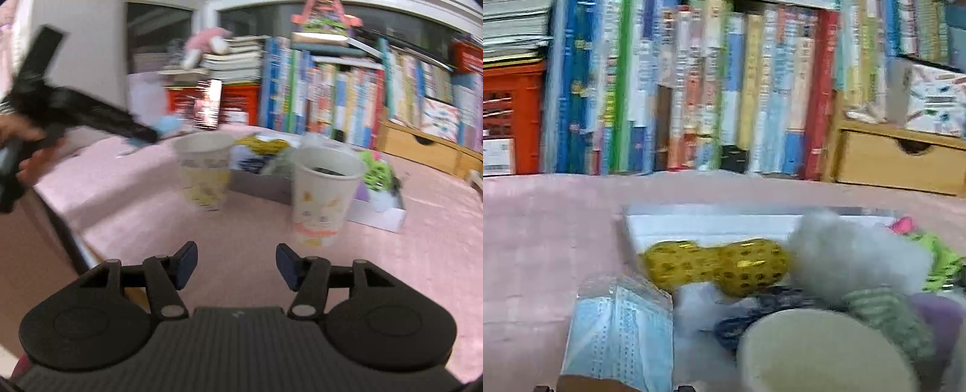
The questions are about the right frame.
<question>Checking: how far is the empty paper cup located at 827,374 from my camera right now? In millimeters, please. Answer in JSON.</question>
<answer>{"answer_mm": 206}</answer>
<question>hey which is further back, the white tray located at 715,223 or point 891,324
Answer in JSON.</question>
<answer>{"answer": "white tray located at 715,223"}</answer>
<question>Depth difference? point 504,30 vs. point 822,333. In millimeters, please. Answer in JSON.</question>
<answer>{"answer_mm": 251}</answer>
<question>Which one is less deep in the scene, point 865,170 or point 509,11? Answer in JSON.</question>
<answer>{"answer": "point 509,11"}</answer>
